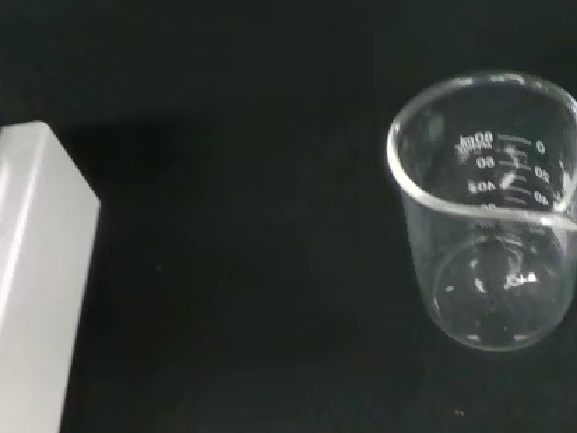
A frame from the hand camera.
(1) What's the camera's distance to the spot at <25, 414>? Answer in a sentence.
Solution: The camera is separated from the spot at <25, 414> by 26.1 cm.
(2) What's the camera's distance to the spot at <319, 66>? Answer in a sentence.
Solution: The camera is separated from the spot at <319, 66> by 37.3 cm.
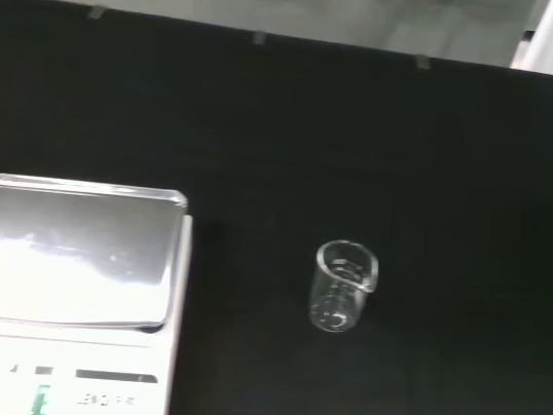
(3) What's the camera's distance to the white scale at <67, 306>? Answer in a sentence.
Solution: The camera is separated from the white scale at <67, 306> by 49.4 cm.
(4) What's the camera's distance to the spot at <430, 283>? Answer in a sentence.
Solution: The camera is separated from the spot at <430, 283> by 66.6 cm.
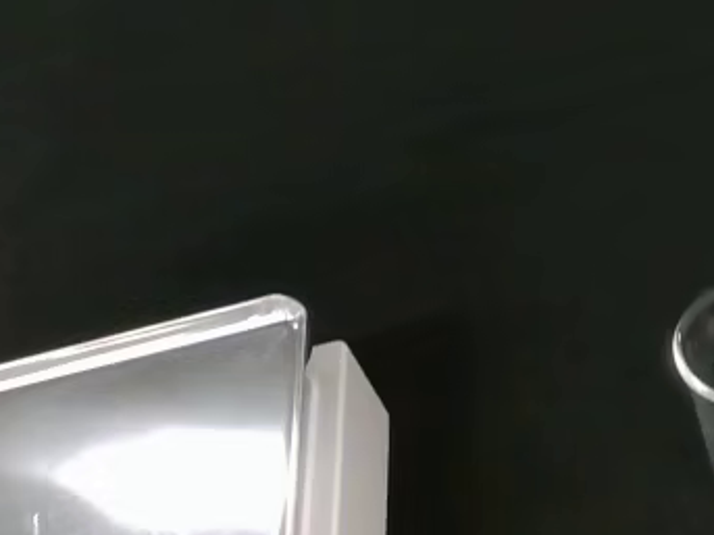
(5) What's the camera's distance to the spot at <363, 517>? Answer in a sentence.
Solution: The camera is separated from the spot at <363, 517> by 44.6 cm.
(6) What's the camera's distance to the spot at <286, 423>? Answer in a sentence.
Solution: The camera is separated from the spot at <286, 423> by 43.2 cm.
